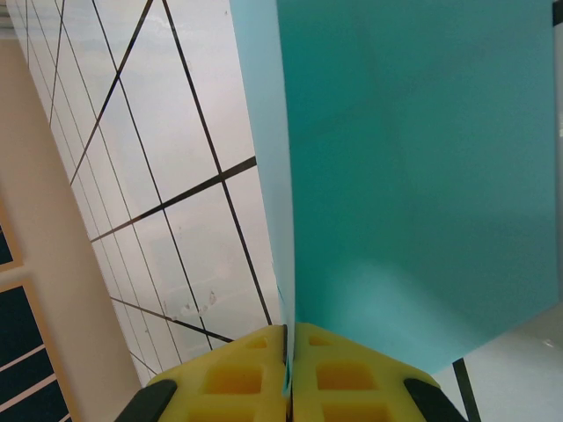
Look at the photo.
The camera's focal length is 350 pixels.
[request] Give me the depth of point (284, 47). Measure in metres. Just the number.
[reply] 0.111
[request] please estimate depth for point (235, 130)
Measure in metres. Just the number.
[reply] 0.155
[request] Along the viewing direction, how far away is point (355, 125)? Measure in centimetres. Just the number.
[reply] 10.1
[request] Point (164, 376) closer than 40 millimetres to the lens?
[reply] no
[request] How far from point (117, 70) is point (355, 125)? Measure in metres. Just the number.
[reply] 0.218
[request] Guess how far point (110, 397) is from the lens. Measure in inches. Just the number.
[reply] 23.8
